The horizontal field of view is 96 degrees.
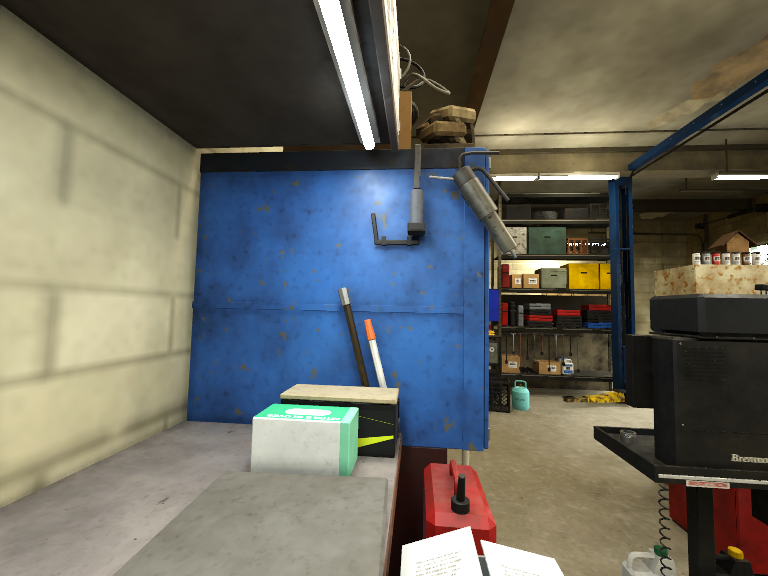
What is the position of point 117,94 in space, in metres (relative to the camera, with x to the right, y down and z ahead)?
(-0.743, -0.539, 0.964)

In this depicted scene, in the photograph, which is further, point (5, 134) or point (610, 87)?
point (610, 87)

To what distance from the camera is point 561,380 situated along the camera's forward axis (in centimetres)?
633.7

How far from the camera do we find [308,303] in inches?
49.58

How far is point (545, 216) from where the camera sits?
237.06 inches

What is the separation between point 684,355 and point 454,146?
1131 millimetres

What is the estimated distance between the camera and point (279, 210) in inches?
50.91

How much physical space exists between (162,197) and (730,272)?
139.59 inches

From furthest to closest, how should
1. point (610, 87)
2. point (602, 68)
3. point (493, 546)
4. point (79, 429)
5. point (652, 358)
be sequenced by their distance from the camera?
1. point (610, 87)
2. point (602, 68)
3. point (652, 358)
4. point (79, 429)
5. point (493, 546)

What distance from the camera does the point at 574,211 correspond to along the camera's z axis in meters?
5.981

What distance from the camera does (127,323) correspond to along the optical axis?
3.313 feet

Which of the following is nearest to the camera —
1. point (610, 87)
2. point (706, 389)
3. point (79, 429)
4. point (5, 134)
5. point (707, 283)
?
point (5, 134)

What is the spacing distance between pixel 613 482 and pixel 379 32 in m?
3.548

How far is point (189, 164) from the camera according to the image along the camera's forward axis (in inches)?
50.07

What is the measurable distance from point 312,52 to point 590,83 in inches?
173.59

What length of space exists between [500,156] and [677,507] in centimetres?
491.3

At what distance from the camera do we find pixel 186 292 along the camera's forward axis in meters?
1.267

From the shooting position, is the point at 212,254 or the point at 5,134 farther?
the point at 212,254

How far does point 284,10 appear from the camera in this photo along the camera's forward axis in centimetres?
69.0

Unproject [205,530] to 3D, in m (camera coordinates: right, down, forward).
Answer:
(-0.316, 0.429, 0.611)

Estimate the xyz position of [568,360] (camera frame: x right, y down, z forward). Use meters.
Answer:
(3.124, 1.228, 5.857)

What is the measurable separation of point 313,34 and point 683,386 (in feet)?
5.298
